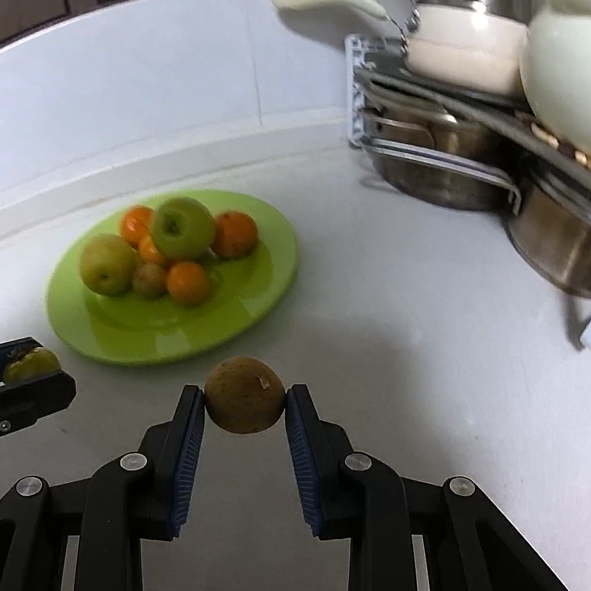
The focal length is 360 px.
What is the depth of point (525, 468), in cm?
14.3
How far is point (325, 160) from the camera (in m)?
0.438
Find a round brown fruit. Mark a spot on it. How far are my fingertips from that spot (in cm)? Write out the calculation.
Where the fingertips would meet: at (247, 397), depth ≈ 12.9 cm
Round brown fruit: at (245, 403), depth ≈ 11.1 cm
Forward = object depth − fingertip depth = 11.1 − 12.9 = -1.8 cm
Right of the fingertips ≈ -0.1 cm
Down from the fingertips ≈ -0.3 cm
Total distance = √(forward² + right² + down²) = √((-1.8)² + (-0.1)² + (-0.3)²) = 1.8 cm
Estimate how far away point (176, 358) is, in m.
0.217
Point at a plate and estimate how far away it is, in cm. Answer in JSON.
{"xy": [263, 301], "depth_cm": 24.1}
